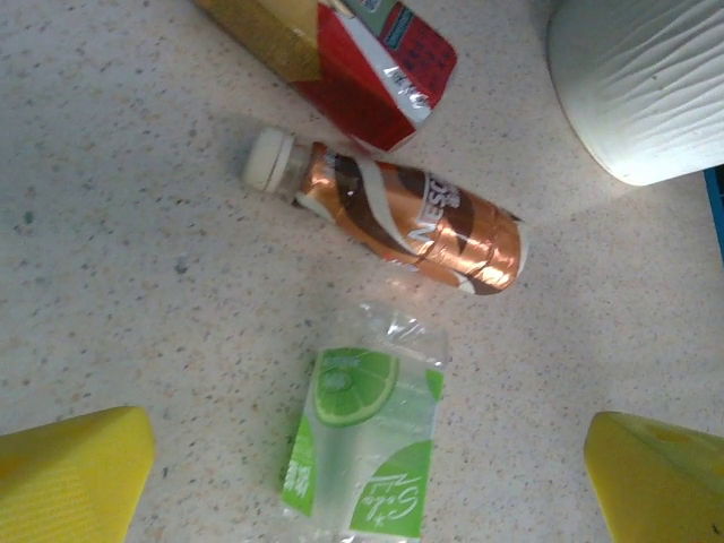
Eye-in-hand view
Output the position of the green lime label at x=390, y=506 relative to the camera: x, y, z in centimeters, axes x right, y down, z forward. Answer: 1.2, 9.7, 18.1
